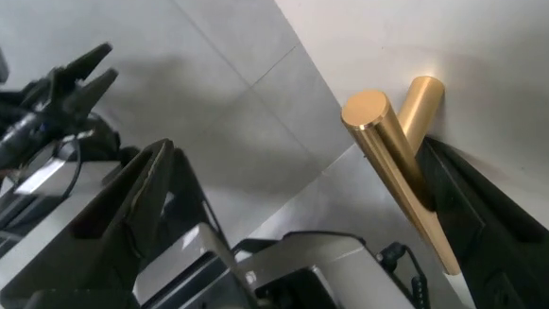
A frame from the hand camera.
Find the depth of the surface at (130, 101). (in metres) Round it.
0.60 m
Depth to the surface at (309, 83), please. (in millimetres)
699 mm
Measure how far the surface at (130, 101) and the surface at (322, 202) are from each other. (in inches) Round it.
23 in
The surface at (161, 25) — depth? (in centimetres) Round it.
52 cm
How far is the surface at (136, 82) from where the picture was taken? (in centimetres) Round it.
58 cm
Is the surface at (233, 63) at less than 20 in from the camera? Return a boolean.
False
